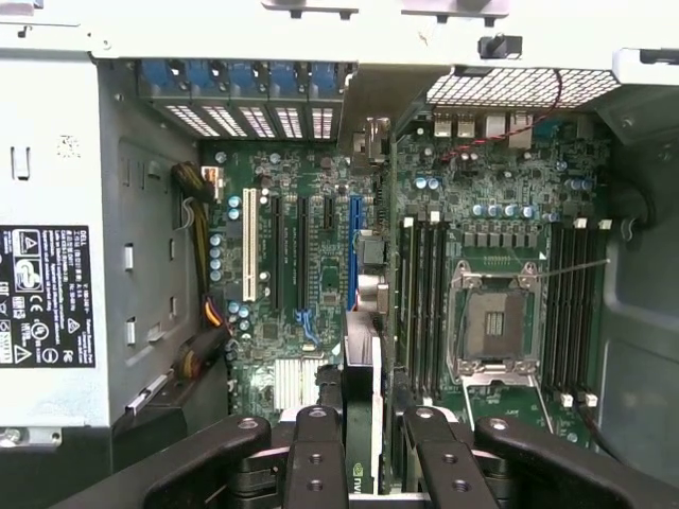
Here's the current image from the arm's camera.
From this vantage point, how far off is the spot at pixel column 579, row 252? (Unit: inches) Looks like 13 inches.
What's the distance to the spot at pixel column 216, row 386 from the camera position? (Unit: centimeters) The depth is 29 centimeters.
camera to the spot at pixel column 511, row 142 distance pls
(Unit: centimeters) Its depth is about 30 centimeters.
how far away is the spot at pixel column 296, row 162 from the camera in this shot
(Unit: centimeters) Roughly 33 centimeters.
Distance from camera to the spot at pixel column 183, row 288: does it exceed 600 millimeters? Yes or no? no
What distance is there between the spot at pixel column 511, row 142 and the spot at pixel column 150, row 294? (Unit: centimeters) Estimated: 26 centimeters.
